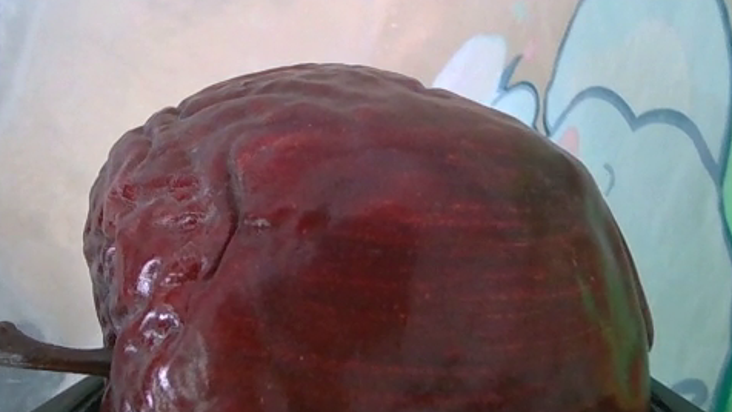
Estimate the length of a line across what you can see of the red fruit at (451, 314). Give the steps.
True size: about 7.6 cm
Edge pixels: (101, 316), (648, 313)
Size in the image = sqrt((648 - 101)^2 + (316 - 313)^2) = 547 px
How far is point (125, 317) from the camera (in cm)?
7.5
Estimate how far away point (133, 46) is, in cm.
44.1
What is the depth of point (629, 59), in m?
0.261
